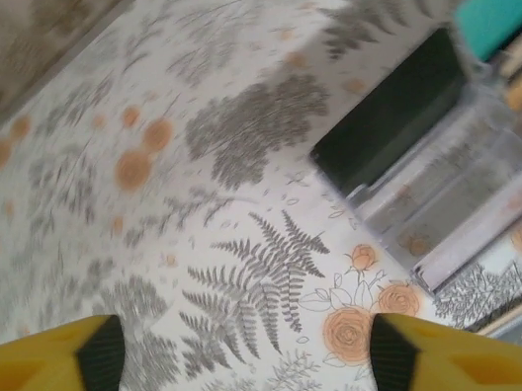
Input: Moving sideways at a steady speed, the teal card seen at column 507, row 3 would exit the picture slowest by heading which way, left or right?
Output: left
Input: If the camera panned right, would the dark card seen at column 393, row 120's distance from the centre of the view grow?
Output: no
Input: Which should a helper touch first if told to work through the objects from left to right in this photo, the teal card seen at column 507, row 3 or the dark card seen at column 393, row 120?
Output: the dark card
